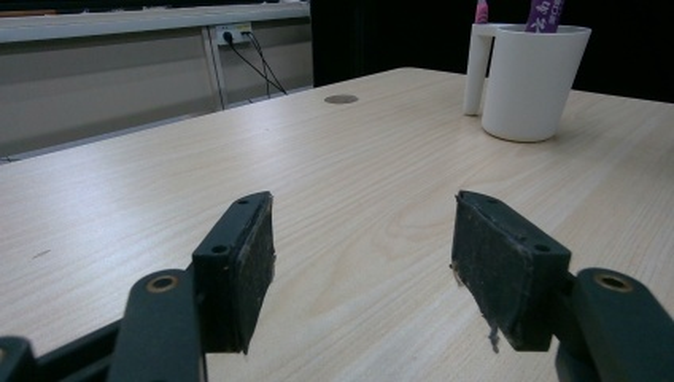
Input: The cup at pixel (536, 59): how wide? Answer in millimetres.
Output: 102 millimetres
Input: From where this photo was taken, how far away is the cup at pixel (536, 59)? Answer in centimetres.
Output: 28.8 centimetres
